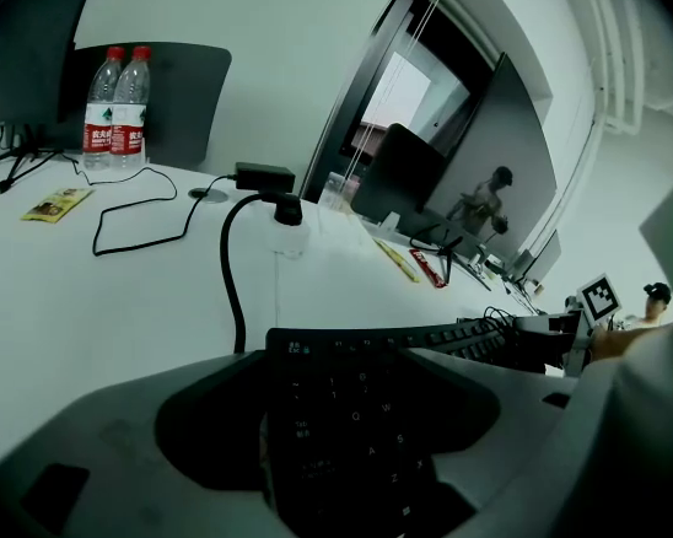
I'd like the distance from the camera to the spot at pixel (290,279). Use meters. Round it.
0.19
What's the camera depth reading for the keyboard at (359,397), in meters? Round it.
0.09
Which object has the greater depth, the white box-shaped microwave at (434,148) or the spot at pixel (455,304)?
white box-shaped microwave not visible
